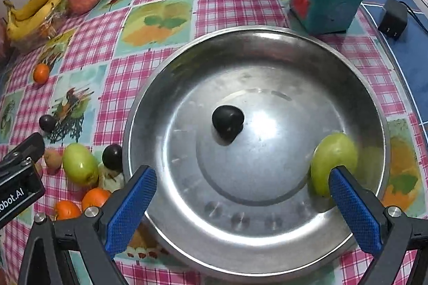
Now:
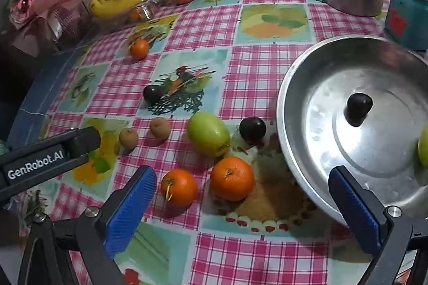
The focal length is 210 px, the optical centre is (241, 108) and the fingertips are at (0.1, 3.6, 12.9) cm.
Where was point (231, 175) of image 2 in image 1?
[92, 207]
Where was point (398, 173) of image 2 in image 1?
[284, 199]
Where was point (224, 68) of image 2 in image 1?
[101, 88]
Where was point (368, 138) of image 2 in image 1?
[241, 159]
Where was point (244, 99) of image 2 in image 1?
[114, 121]
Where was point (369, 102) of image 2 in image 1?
[239, 116]
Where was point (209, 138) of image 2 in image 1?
[75, 171]
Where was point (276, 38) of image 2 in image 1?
[152, 44]
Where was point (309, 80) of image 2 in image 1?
[170, 94]
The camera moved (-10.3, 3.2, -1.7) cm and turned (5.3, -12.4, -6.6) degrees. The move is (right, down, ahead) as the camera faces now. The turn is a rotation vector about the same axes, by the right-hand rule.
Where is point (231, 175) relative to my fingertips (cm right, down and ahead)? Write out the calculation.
Same point in image 1: (92, 207)
Lens distortion: too large to triangulate
Estimated depth ≈ 17.0 cm
Right of the camera ≈ -0.8 cm
Down from the camera ≈ 5.6 cm
Offset = (right, down, depth) - fingertips = (-0.8, 5.6, 17.0) - (0.1, 3.6, 12.9) = (-0.9, 2.0, 4.1) cm
Is that point where the fingertips would close? no
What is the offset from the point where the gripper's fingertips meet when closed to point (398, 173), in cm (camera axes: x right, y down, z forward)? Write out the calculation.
Same point in image 1: (284, 199)
Lens distortion: too large to triangulate
Estimated depth ≈ 16.5 cm
Right of the camera ≈ 16.2 cm
Down from the camera ≈ 6.7 cm
Offset = (right, down, depth) - fingertips = (16.2, 6.7, 16.5) - (0.1, 3.6, 12.9) = (16.1, 3.1, 3.6) cm
Is that point where the fingertips would close? no
